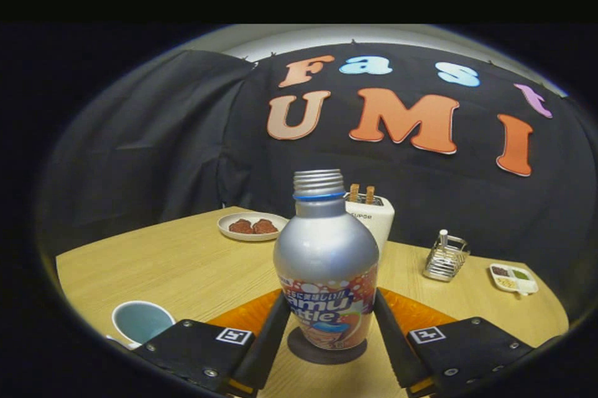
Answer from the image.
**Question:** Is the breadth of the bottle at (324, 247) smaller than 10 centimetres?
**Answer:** Yes.

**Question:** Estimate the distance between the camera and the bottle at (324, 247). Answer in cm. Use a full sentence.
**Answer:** Relative to the camera, the bottle at (324, 247) sits at a depth of 10.2 centimetres.

